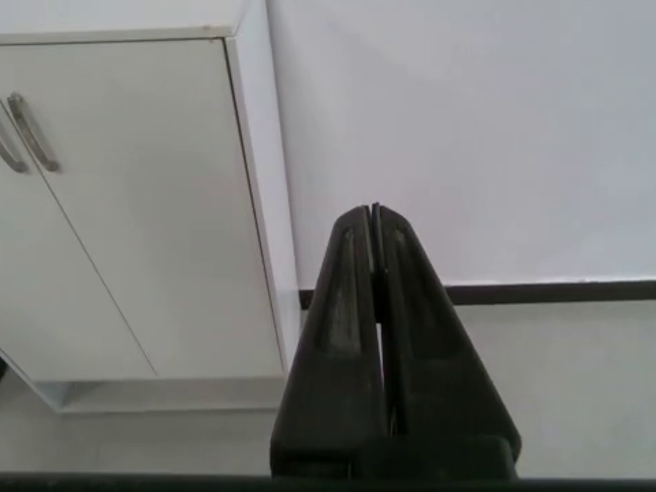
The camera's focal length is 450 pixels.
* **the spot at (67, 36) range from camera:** 526 mm
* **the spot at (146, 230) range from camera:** 738 mm
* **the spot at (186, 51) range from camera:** 539 mm
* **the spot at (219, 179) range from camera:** 671 mm
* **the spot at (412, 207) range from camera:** 1115 mm
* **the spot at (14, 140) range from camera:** 614 mm
